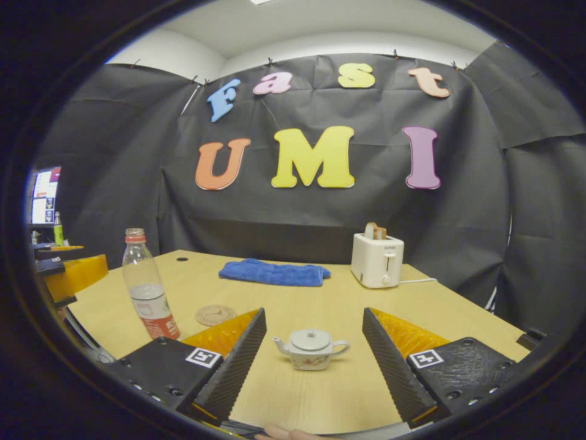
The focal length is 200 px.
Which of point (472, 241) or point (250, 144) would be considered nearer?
point (472, 241)

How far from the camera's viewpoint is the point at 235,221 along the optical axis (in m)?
0.854

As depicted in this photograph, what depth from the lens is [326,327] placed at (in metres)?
0.336

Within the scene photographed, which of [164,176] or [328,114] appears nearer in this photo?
[328,114]

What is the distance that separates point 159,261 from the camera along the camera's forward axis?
69.5 centimetres

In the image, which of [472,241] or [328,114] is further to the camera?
[328,114]

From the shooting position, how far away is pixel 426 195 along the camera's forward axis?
2.152 feet

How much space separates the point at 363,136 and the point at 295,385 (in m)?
0.872

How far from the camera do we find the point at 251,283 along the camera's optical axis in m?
0.579

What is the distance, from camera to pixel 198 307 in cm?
38.2

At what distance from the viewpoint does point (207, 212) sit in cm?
87.3

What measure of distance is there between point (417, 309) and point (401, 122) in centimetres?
77.5

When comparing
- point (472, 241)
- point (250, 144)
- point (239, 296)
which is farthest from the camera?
point (250, 144)

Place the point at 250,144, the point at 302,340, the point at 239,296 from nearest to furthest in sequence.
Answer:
the point at 302,340 < the point at 239,296 < the point at 250,144

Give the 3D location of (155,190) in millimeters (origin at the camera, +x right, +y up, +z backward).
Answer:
(-703, 186, -848)

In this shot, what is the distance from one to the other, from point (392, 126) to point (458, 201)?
0.437 m

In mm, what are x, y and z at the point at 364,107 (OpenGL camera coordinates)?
(292, 566, -711)

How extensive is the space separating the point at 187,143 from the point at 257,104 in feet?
1.374

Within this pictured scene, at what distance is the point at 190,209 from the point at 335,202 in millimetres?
667

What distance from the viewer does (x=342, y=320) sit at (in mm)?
362

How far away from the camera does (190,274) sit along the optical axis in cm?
60.6

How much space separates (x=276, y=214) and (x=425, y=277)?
0.641 meters

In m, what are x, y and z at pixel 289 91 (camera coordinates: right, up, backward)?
(-0.037, 0.715, -0.804)
